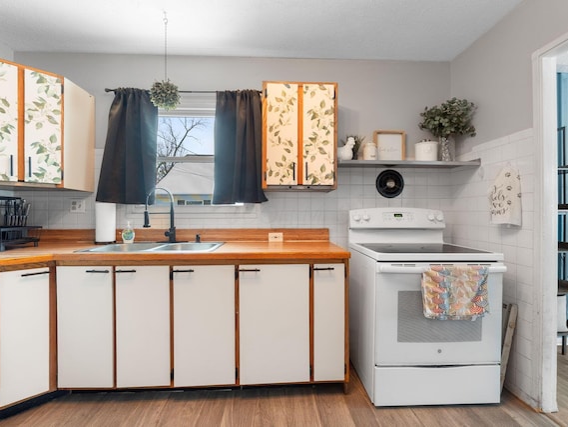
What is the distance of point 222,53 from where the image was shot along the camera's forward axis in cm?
267

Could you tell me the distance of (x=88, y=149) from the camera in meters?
2.57

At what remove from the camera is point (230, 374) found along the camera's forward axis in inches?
79.9

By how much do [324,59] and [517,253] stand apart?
2.04 m

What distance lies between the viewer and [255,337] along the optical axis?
203cm

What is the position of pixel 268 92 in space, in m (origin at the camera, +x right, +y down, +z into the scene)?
(-0.11, -0.86, 2.35)

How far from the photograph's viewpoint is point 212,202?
266 centimetres

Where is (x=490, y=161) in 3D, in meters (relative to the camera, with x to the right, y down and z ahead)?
(1.47, -0.37, 2.32)

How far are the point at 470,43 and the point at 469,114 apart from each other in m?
0.54

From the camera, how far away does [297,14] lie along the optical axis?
2.16m

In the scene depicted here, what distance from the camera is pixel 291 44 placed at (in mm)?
2533

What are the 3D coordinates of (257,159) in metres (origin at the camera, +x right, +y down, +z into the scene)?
(-0.21, -0.42, 2.56)

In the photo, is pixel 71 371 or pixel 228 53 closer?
pixel 71 371

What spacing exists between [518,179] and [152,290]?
235cm

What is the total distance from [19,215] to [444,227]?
330 centimetres

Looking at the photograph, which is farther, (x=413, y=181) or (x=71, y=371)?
(x=413, y=181)

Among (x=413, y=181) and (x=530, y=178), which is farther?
(x=413, y=181)

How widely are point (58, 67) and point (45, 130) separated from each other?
81 centimetres

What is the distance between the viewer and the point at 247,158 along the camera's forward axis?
256cm

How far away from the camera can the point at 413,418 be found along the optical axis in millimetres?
1856

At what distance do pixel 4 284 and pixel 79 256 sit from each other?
371 millimetres
